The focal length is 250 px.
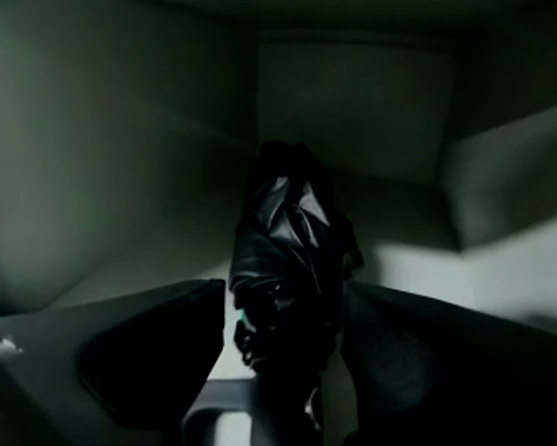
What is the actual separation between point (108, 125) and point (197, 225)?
11.8cm

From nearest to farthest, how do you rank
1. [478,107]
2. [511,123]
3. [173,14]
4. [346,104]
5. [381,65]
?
[511,123], [173,14], [478,107], [381,65], [346,104]

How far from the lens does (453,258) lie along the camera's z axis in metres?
0.200

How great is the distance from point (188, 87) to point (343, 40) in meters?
0.200

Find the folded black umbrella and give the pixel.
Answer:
(286, 252)

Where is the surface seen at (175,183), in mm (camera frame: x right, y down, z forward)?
(-103, -36, 239)

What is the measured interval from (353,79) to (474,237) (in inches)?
9.09

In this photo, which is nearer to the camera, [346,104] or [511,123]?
[511,123]

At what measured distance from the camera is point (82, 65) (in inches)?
4.63

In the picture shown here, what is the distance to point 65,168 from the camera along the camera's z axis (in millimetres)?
136

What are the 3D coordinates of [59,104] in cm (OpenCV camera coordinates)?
(-13.8, -6.5, 11.5)

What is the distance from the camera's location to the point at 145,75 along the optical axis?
0.541 ft

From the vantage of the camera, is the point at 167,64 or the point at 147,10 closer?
the point at 147,10

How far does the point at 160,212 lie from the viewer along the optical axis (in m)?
0.231

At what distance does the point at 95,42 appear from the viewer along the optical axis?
0.387 ft

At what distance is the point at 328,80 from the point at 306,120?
63 mm

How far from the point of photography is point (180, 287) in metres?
0.089

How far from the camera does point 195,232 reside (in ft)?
0.756
